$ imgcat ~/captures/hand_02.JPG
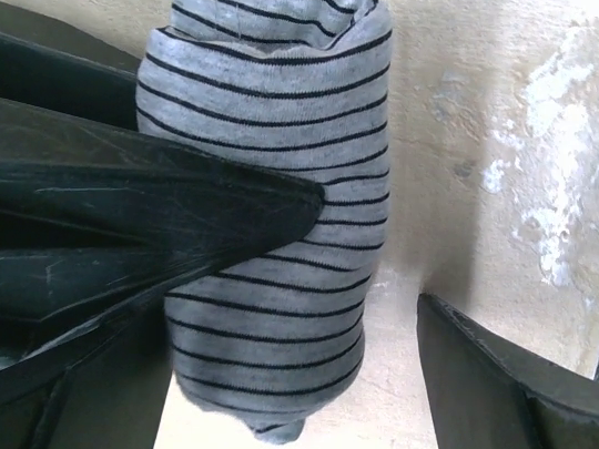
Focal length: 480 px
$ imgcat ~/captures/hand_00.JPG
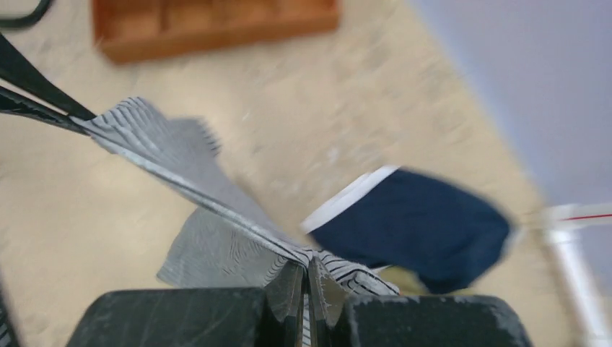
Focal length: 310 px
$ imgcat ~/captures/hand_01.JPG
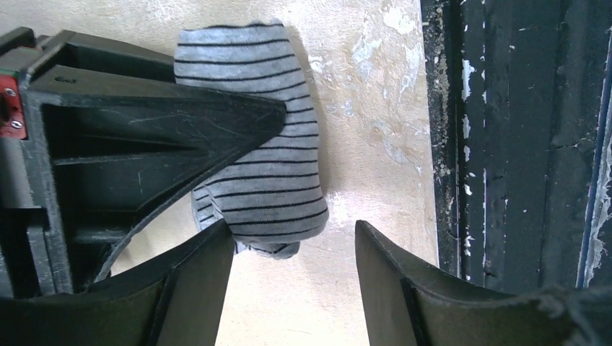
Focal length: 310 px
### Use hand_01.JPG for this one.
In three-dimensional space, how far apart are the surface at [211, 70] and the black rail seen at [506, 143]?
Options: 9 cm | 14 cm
14 cm

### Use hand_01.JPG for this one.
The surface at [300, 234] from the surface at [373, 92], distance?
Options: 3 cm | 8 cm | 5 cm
8 cm

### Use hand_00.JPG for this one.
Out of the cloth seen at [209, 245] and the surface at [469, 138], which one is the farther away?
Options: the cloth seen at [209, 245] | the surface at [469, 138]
the surface at [469, 138]

